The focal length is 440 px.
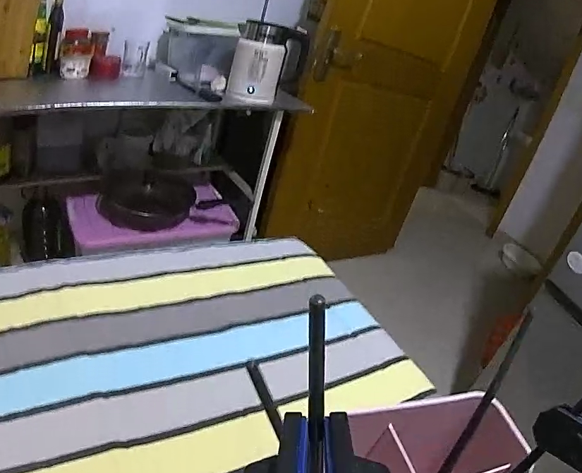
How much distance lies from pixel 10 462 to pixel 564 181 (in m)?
2.960

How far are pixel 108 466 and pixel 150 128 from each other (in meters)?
1.345

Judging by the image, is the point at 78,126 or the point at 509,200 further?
the point at 509,200

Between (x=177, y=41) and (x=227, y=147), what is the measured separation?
18.55 inches

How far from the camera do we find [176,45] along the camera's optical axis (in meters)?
1.294

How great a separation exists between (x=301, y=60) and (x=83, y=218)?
0.804 meters

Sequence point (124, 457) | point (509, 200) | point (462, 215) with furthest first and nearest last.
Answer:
point (462, 215), point (509, 200), point (124, 457)

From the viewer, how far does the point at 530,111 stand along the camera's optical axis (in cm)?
345.6

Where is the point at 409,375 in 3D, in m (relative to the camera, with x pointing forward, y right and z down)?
(0.439, 0.128, 0.148)

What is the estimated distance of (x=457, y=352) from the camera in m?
1.628

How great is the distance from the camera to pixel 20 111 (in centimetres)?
85.7

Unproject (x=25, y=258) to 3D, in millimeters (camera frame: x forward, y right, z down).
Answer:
(1382, -975, 38)

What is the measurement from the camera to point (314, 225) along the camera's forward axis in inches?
69.79

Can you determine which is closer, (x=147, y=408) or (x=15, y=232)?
(x=147, y=408)

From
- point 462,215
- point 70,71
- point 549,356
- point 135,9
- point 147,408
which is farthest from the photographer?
point 462,215

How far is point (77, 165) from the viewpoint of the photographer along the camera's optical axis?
1315mm

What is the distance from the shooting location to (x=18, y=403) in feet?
0.965

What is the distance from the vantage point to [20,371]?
1.053 feet

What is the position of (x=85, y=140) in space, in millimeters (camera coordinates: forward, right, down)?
(1321, -684, -343)

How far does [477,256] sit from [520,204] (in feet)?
1.943

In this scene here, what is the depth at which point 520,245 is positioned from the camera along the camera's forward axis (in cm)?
269.6

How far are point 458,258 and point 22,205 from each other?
220.2 centimetres

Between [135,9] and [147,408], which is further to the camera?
[135,9]
